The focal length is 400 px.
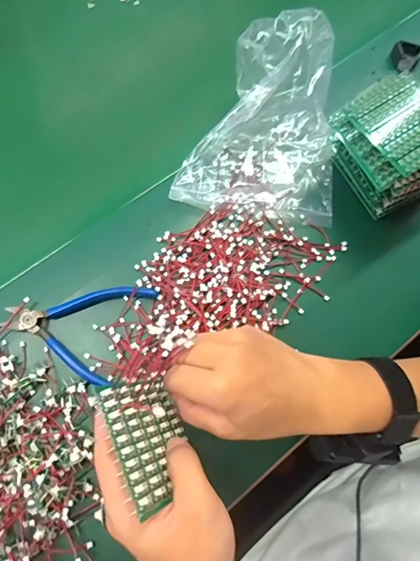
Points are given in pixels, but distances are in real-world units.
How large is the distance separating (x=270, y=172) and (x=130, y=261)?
364mm

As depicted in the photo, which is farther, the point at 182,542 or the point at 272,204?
the point at 272,204

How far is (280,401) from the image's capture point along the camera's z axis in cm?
26.9

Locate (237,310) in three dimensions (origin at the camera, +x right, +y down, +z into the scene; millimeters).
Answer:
(27, 30, 398)

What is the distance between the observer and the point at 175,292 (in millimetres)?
398

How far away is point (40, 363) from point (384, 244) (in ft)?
1.232

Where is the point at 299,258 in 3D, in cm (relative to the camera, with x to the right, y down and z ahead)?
(9.4, -2.4, 42.4)

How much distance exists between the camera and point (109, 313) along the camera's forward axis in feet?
1.302

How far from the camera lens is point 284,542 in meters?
0.460

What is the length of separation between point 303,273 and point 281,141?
151mm

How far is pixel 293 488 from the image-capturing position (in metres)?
0.562

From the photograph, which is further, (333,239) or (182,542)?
(333,239)

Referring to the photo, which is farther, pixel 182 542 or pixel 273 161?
pixel 273 161

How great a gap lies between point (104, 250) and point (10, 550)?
47.1cm

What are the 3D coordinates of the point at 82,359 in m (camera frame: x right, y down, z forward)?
(-0.122, 0.075, 0.383)

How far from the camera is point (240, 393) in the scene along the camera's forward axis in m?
0.257

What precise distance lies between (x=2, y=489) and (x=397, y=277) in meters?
0.441

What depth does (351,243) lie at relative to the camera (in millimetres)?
435

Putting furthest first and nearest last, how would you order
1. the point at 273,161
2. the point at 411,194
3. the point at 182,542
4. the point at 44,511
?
the point at 273,161 > the point at 411,194 > the point at 44,511 > the point at 182,542

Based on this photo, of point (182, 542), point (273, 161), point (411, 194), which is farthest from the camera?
point (273, 161)

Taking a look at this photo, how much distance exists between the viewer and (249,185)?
440 millimetres

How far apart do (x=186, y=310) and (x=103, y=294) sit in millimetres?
85

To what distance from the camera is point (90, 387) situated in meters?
0.378
